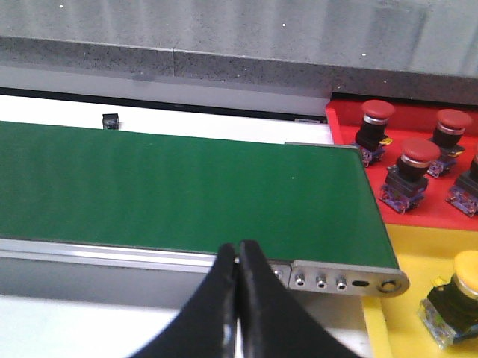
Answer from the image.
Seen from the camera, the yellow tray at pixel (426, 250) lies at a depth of 34.7 cm.
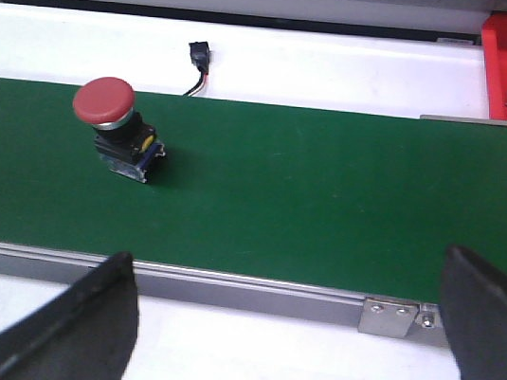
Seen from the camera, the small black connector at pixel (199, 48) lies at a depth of 50.8 cm.
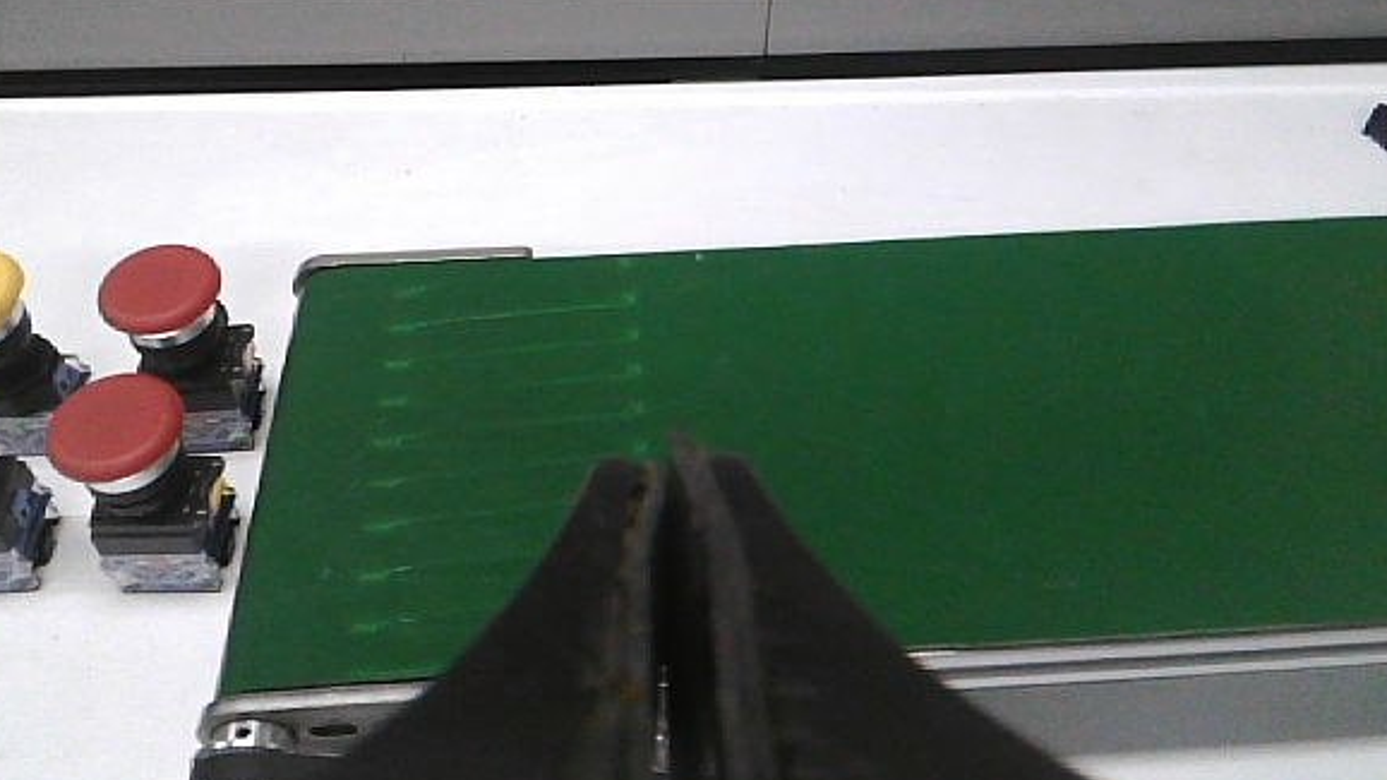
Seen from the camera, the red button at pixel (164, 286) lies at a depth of 38.0 cm.
